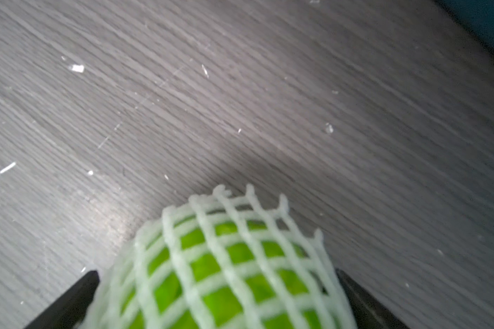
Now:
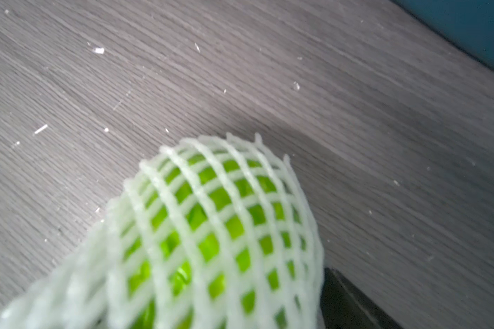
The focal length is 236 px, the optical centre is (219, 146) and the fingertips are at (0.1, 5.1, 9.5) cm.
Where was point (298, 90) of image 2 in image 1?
[331, 133]
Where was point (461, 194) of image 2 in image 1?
out of view
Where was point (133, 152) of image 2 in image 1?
[125, 202]
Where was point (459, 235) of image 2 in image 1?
out of view
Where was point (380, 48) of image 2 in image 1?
[436, 84]
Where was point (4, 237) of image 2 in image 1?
out of view
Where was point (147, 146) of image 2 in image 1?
[142, 196]
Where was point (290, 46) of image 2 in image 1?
[324, 76]
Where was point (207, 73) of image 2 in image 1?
[218, 106]
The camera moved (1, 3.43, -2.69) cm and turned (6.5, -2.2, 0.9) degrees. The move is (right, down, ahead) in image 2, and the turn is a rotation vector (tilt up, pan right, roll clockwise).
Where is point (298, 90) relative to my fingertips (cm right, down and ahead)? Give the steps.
Match in image 1: (331, 133)
Lens distortion: small
With the camera's turn undone = (331, 133) rotated by (-6.5, 2.2, -0.9) degrees = (342, 158)
Shift in y = 158 - 90 = 68 px
Pixels from centre = 158 - 146 = 12 px
Depth = (focal length × move down - pixels from centre × move ahead) / shift = (236 × 3.43 - 12 × (-2.69)) / 68 = (809.48 - (-32.28)) / 68 = 841.76 / 68 = 12.4 cm
Right of the camera ≈ 4.2 cm
Down from the camera ≈ -2.8 cm
From the fingertips = (right, down, depth) - fingertips = (4.2, -2.8, 12.4) - (0.1, 5.1, 9.5) = (4.1, -7.9, 2.9) cm
Is that point where the fingertips would close? no
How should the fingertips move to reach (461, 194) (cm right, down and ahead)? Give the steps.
Match in image 1: out of view, so can't triangulate
Estimated depth ≈ 11.4 cm
Right of the camera ≈ 11.8 cm
Down from the camera ≈ 2.2 cm
From the fingertips = (right, down, depth) - fingertips = (11.8, 2.2, 11.4) - (0.1, 5.1, 9.5) = (11.7, -2.9, 1.9) cm
Is that point where the fingertips would close? no
